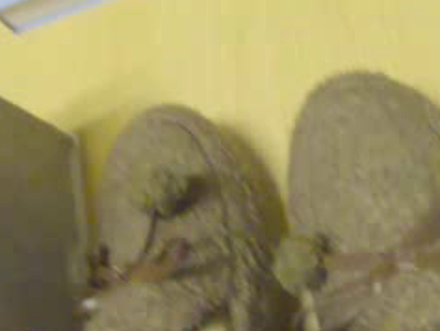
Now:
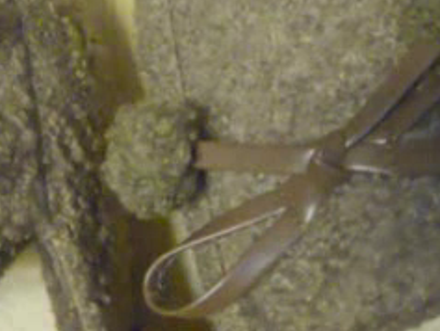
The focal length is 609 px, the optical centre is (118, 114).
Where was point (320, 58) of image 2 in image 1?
[387, 212]
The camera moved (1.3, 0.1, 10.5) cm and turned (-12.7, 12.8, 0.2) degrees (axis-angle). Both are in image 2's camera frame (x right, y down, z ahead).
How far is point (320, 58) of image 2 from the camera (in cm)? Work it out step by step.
Same point in image 1: (387, 212)
Lens distortion: too large to triangulate
Depth by eye ≈ 10.5 cm
